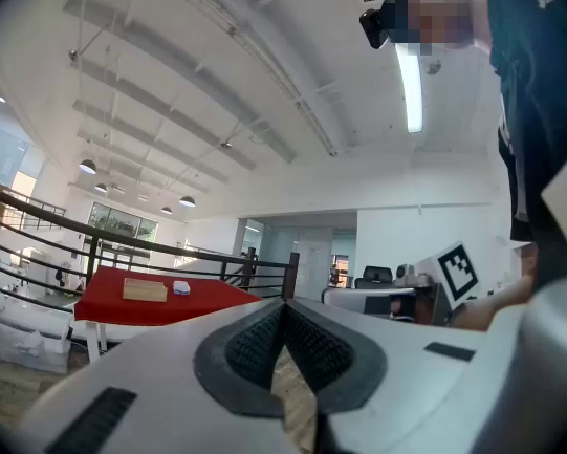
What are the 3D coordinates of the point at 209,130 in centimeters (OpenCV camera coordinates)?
(-197.1, -252.9, 349.5)

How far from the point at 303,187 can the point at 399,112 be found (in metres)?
2.468

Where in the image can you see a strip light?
(412, 87)

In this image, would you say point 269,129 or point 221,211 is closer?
point 269,129

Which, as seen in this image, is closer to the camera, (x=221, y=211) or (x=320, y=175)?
(x=320, y=175)

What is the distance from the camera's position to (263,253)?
19.212 feet

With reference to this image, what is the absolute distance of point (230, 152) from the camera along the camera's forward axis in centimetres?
415.2

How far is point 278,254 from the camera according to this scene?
5.908 meters

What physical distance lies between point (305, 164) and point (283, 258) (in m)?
3.422

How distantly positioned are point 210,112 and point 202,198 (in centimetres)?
450.9

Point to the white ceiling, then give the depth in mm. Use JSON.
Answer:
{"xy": [206, 108], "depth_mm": 2753}

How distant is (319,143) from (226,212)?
3.665 meters

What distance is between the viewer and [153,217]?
6.347 meters

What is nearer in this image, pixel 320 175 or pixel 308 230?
pixel 320 175

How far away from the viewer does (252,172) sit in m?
5.011

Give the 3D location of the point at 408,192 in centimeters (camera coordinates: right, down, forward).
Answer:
(217.1, -57.6, 228.2)

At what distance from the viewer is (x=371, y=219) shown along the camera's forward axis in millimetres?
2600

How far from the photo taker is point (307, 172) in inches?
143.84

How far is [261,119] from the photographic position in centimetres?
251.3
